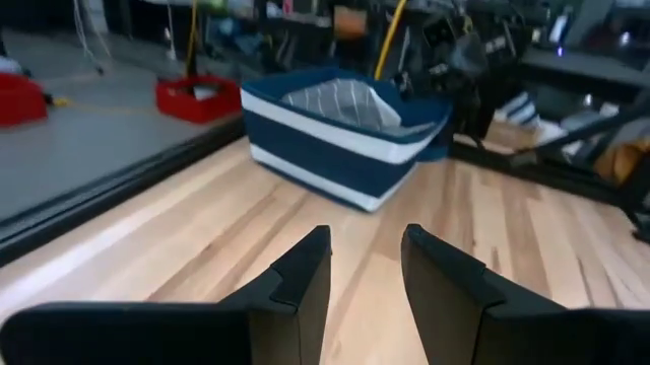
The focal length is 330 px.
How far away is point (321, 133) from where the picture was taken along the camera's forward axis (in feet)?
1.431

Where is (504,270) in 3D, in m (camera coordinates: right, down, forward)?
(0.221, 0.105, 0.410)

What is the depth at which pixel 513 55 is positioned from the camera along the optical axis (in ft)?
1.541

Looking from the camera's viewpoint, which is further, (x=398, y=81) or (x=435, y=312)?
(x=398, y=81)

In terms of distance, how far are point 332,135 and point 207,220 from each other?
0.194 metres

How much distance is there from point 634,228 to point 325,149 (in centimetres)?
52.5

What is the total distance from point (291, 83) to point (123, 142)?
2.047 m

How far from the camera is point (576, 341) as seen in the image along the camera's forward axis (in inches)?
1.49

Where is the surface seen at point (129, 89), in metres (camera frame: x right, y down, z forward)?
(-1.770, -0.864, 2.909)

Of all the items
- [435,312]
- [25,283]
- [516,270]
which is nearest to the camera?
[435,312]

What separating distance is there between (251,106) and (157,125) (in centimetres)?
234.7

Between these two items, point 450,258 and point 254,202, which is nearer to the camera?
point 450,258

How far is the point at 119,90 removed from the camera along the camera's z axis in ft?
9.368

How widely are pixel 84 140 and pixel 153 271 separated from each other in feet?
7.634

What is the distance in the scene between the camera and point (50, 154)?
1950mm

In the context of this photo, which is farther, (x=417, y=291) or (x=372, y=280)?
(x=372, y=280)

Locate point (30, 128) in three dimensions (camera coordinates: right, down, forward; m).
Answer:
(-1.986, -0.390, 2.176)

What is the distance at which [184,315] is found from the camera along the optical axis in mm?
35

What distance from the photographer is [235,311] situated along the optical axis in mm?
35

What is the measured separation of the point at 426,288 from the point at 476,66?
504 millimetres

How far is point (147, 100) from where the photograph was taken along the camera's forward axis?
2.767 metres

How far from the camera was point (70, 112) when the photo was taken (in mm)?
2462

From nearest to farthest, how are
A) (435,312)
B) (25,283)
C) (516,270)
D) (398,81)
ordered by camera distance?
(435,312), (25,283), (516,270), (398,81)
